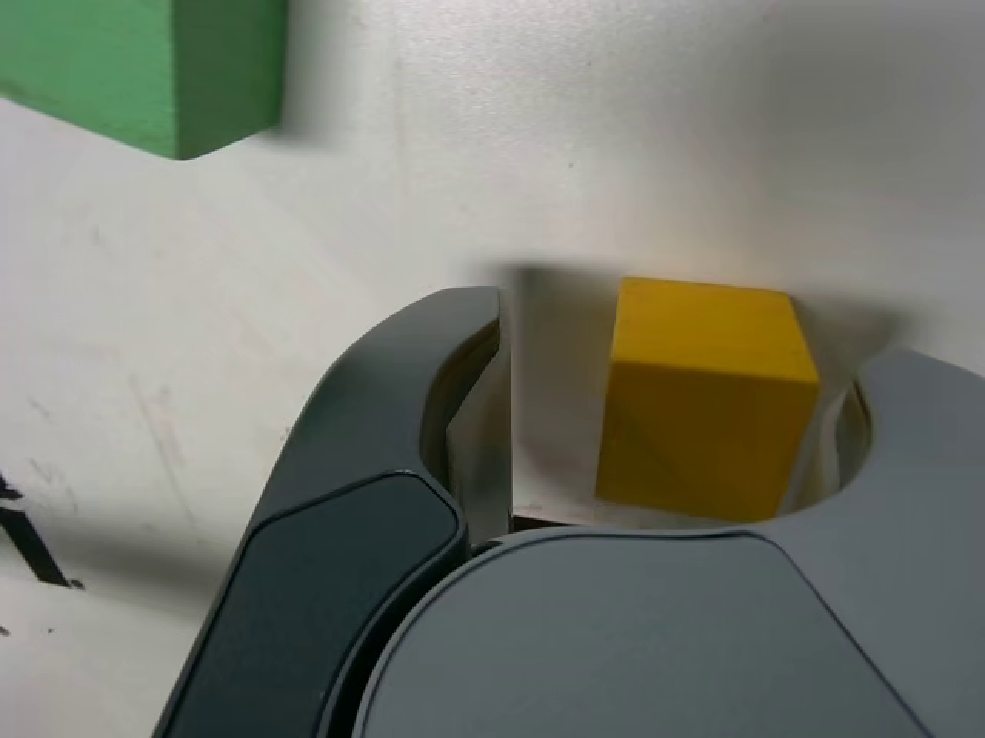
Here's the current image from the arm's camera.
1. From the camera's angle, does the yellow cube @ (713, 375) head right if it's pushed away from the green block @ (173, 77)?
Yes
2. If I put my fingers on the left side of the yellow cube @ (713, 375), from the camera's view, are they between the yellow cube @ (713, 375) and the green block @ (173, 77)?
Yes
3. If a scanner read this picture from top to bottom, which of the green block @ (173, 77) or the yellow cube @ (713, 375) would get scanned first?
The green block
